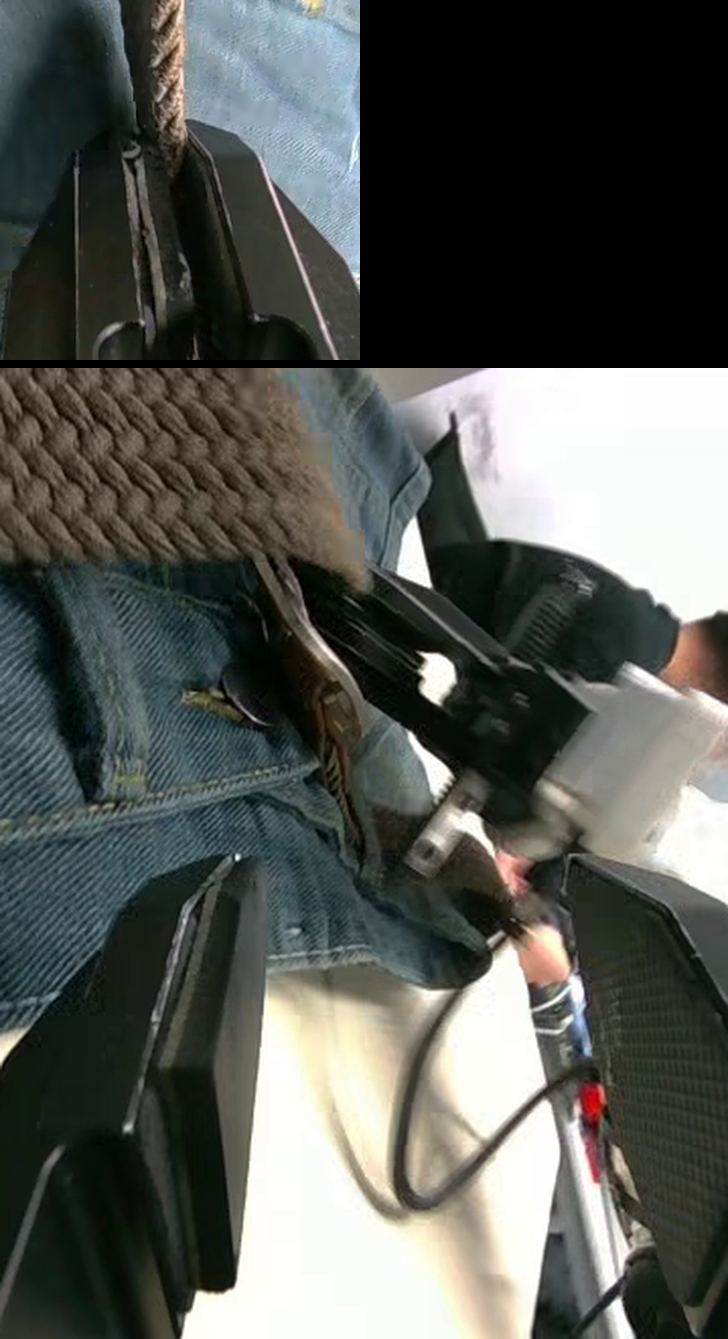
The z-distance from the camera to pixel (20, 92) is 9.5 cm.
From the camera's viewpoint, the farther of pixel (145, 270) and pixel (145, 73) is pixel (145, 73).
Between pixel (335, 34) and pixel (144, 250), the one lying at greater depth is pixel (335, 34).
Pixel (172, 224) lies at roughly 7.5 cm from the camera.
